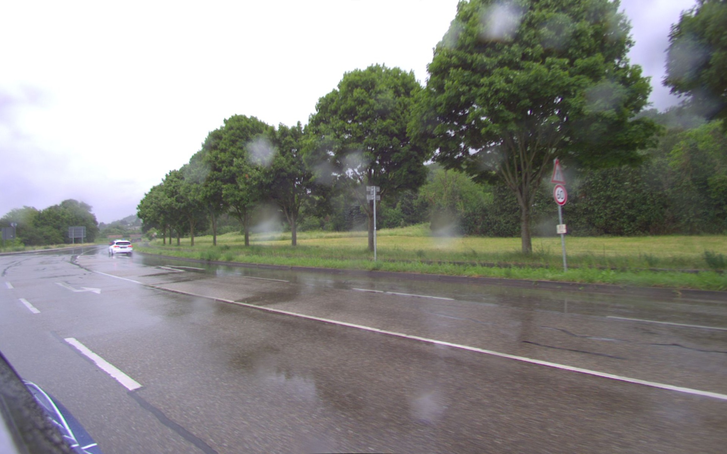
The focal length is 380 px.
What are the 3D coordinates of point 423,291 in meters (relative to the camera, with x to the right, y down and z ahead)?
(2.27, 2.20, 13.11)

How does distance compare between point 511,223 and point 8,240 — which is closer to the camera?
point 511,223

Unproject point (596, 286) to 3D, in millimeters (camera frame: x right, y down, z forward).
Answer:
(5988, 1479, 9486)

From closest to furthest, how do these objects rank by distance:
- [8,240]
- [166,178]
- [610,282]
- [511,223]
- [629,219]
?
[610,282] → [629,219] → [511,223] → [8,240] → [166,178]

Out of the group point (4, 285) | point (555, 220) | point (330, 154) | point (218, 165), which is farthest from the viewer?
point (555, 220)

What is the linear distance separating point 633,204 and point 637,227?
2543 millimetres

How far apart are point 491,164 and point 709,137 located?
38209mm

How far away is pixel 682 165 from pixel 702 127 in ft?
37.9

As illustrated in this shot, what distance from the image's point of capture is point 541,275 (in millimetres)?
10742

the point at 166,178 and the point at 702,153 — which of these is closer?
the point at 702,153

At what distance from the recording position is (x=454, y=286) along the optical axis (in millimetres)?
12234

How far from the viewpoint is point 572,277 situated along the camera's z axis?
10067 millimetres

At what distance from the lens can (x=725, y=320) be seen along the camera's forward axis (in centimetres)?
791

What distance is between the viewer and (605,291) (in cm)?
928

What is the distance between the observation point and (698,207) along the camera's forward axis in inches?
1360

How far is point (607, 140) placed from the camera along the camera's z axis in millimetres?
13440

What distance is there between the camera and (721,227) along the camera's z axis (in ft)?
109

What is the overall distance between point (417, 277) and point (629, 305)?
5.92m

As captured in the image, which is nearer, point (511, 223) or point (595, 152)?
point (595, 152)

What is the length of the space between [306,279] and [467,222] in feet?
122

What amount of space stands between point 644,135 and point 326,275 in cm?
1319

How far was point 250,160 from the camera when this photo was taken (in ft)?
93.1

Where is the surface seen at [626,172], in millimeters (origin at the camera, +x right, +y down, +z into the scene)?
(28451, -5461, 40069)
